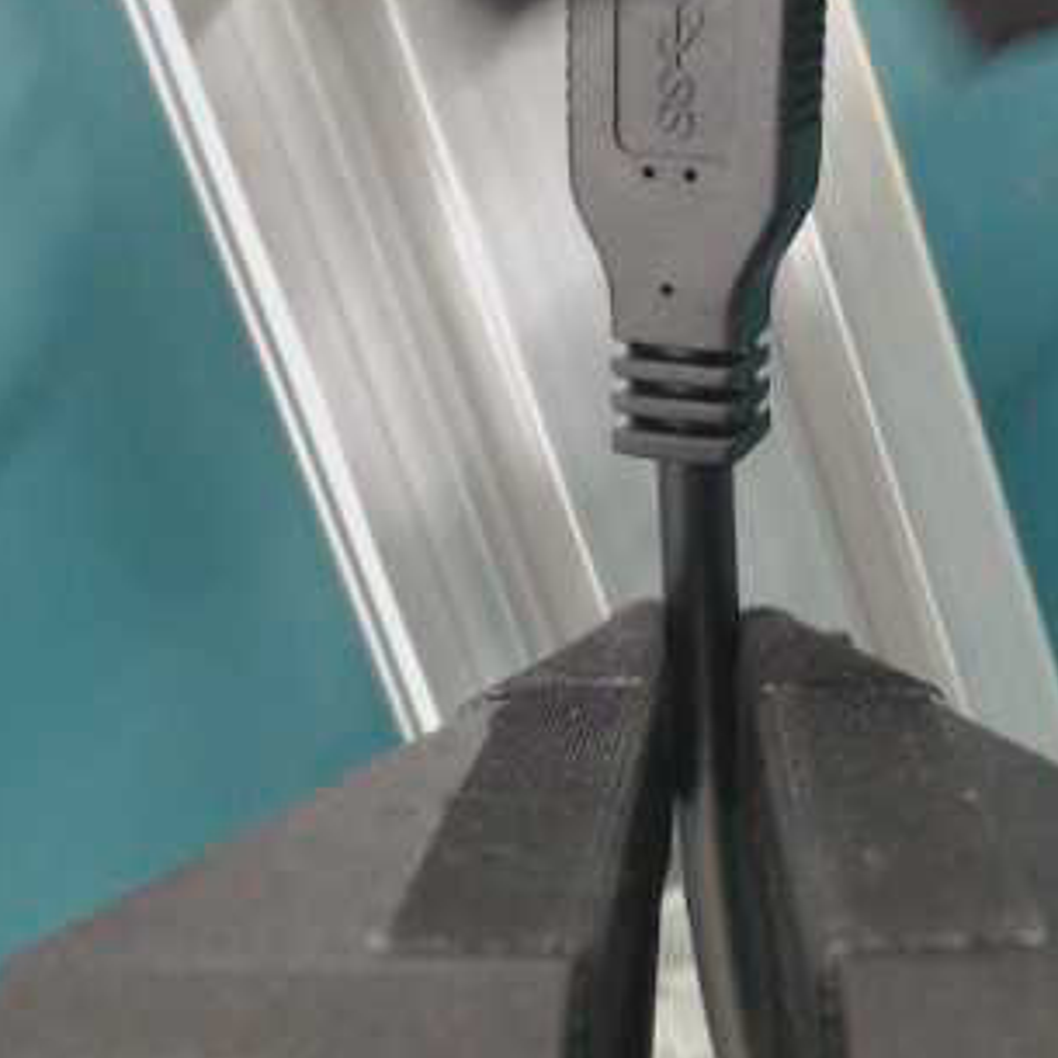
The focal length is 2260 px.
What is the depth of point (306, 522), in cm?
22.1
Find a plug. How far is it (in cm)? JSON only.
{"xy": [692, 43], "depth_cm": 14.3}
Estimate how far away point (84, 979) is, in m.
0.083
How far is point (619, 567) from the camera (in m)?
0.203
